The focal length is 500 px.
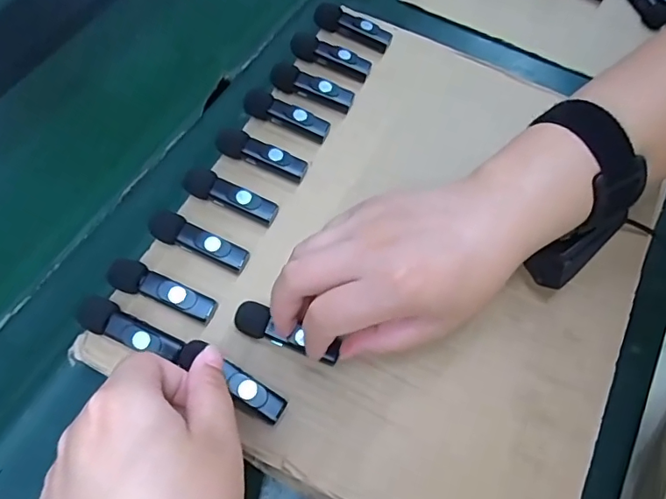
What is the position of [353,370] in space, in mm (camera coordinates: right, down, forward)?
(12, 73, 299)

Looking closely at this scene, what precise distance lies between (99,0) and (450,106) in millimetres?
489

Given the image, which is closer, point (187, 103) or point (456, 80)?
point (456, 80)

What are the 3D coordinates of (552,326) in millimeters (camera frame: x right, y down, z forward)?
(141, 49, 321)

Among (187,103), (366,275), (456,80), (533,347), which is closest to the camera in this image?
(366,275)

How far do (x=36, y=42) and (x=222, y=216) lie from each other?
445 millimetres

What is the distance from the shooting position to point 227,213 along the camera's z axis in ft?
1.098

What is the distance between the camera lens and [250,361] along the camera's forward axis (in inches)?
11.65

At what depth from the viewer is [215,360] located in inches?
9.59

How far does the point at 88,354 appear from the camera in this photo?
29.1 cm

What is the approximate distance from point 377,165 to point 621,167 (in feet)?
0.524

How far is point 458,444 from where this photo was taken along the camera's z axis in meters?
0.289

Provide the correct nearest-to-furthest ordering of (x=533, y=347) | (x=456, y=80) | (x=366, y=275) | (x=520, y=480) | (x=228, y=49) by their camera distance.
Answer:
(x=366, y=275) < (x=520, y=480) < (x=533, y=347) < (x=456, y=80) < (x=228, y=49)

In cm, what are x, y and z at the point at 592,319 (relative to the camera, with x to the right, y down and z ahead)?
(16.9, 4.5, 32.4)

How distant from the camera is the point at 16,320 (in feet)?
1.136

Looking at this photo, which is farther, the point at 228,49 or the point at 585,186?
the point at 228,49

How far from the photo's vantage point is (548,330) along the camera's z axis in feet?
1.048

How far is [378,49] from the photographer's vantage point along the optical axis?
0.407m

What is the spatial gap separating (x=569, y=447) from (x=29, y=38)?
684 millimetres

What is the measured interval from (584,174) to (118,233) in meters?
0.318

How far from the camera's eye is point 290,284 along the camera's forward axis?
9.94 inches

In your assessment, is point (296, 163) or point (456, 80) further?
point (456, 80)

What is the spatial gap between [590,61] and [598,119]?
1.045ft
